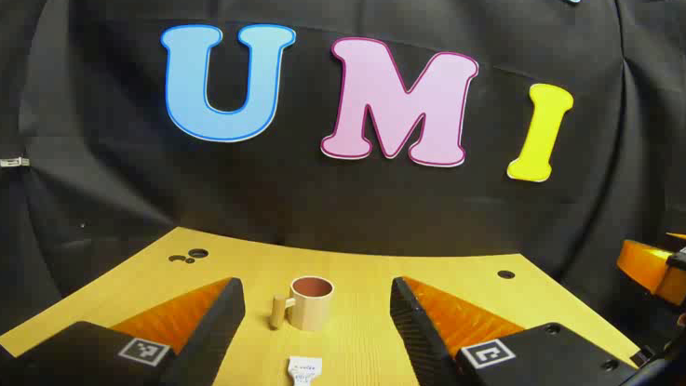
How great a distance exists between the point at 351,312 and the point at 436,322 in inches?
20.20

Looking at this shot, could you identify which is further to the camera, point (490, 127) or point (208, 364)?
point (490, 127)

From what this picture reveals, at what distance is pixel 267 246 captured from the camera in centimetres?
80.6

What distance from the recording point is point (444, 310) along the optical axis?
0.119 m

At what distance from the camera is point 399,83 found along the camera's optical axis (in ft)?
2.020

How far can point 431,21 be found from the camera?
1.815 feet

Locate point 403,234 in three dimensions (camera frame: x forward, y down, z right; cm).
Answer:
(78.5, 13.0, 16.2)

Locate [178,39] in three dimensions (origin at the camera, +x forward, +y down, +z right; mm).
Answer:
(538, -403, -392)

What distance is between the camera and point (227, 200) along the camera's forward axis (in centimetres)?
74.3

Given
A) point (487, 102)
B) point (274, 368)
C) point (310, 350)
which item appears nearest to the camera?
point (274, 368)

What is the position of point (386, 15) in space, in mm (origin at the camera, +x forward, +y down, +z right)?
(553, -447, 108)

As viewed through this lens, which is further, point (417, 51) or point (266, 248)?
point (266, 248)

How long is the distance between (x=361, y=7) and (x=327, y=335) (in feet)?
2.532

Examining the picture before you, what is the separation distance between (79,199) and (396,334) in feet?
2.893

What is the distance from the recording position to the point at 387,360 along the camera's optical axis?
0.438 meters

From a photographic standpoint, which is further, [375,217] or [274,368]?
[375,217]

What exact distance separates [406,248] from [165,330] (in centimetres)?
76.3

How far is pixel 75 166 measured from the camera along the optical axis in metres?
0.573

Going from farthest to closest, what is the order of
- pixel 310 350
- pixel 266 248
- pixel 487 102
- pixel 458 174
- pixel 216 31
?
pixel 266 248
pixel 458 174
pixel 487 102
pixel 216 31
pixel 310 350

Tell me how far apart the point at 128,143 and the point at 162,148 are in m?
0.105

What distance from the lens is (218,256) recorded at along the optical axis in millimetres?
705

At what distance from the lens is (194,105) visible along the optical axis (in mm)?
604

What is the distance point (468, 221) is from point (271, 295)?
548mm
